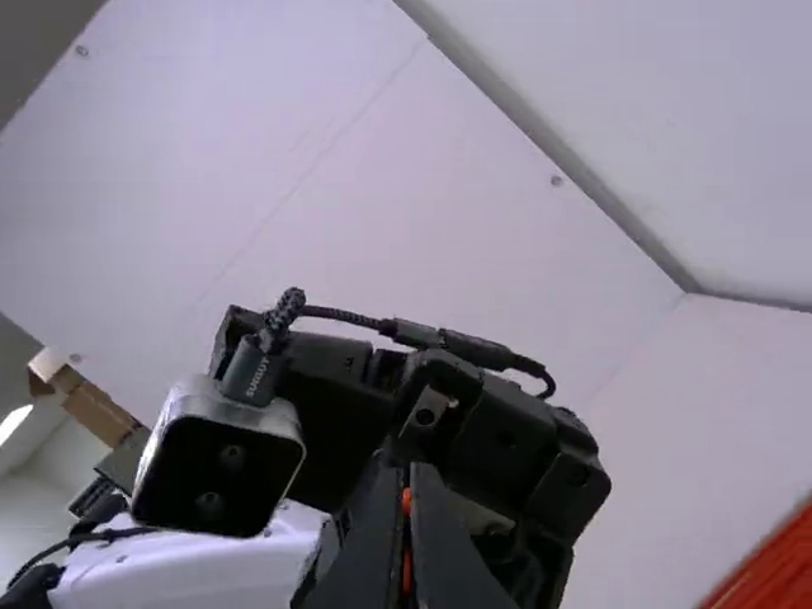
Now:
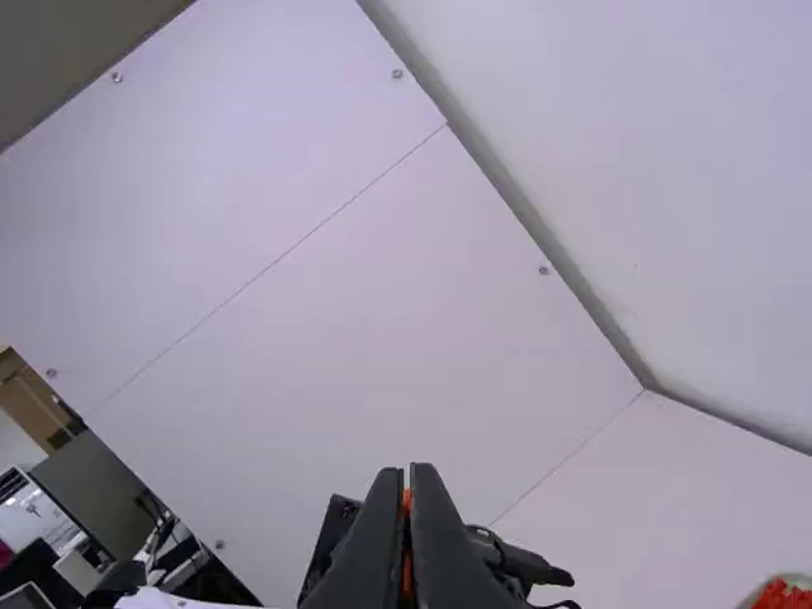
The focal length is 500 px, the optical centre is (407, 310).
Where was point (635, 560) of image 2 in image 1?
[690, 467]
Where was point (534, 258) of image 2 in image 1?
[544, 168]
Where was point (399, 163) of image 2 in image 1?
[382, 89]
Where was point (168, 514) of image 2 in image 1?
hidden
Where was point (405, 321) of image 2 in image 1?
[415, 257]
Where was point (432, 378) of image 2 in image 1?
[452, 313]
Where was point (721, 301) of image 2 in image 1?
[754, 161]
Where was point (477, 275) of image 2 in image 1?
[485, 197]
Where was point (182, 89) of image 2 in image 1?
[147, 49]
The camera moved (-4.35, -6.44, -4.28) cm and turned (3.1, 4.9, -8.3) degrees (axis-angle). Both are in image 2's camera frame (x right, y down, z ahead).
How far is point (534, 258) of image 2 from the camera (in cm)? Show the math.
Same point in image 1: (544, 168)
Lens distortion: small
With the camera's turn undone = (544, 168) rotated by (-3.1, -4.9, 8.3) degrees = (514, 217)
Shift in y = 217 - 258 = -41 px
Pixels from centre = 217 - 310 = -93 px
Depth = (focal length * move down - pixels from centre * move ahead) / shift = (500 * (-6.44) - (-93) * (-4.28)) / (-41) = (-3220 - 398.04) / (-41) = -3618.04 / (-41) = 88.2 cm
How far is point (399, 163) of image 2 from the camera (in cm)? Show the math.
Same point in image 1: (382, 89)
Lens distortion: small
With the camera's turn undone = (382, 89) rotated by (-3.1, -4.9, 8.3) degrees = (370, 115)
Shift in y = 115 - 163 = -48 px
Pixels from centre = 115 - 310 = -195 px
Depth = (focal length * move down - pixels from centre * move ahead) / shift = (500 * (-6.44) - (-195) * (-4.28)) / (-48) = (-3220 - 834.6) / (-48) = -4054.6 / (-48) = 84.5 cm
